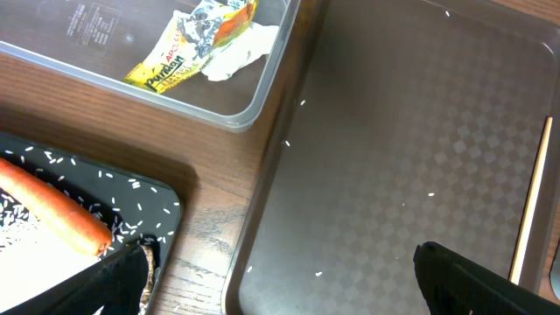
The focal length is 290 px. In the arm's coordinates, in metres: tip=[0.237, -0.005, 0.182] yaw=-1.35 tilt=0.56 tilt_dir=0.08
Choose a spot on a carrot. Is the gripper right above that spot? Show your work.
Carrot: pixel (76, 227)
Spot straight below the gripper: (264, 210)
Offset right in the picture ≈ -0.162 m
Offset up in the picture ≈ -0.012 m
Picture right, in the arm's axes = (cos(yaw), sin(yaw)) = (cos(-1.35), sin(-1.35)) = (0.219, -0.976)
Picture up, in the arm's axes = (-sin(yaw), cos(yaw)) = (0.976, 0.219)
Move = offset right × picture right + offset up × picture up = -0.162 × (0.219, -0.976) + (-0.012) × (0.976, 0.219) = (-0.047, 0.155) m
New position = tip + move = (0.237, -0.005) + (-0.047, 0.155) = (0.190, 0.150) m
Distance to move = √((-0.047)² + 0.155²) = 0.162 m
Lined up (within 0.02 m)? 0.162 ≥ 0.02, so no
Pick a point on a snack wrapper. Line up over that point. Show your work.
Snack wrapper: pixel (201, 31)
Spot straight below the gripper: (264, 210)
Offset right in the picture ≈ -0.061 m
Offset up in the picture ≈ 0.163 m
Picture right, in the arm's axes = (cos(yaw), sin(yaw)) = (cos(-1.35), sin(-1.35)) = (0.219, -0.976)
Picture up, in the arm's axes = (-sin(yaw), cos(yaw)) = (0.976, 0.219)
Move = offset right × picture right + offset up × picture up = -0.061 × (0.219, -0.976) + 0.163 × (0.976, 0.219) = (0.146, 0.095) m
New position = tip + move = (0.237, -0.005) + (0.146, 0.095) = (0.383, 0.090) m
Distance to move = √(0.146² + 0.095²) = 0.174 m
Already lined up (within 0.02 m)? 0.174 ≥ 0.02, so no
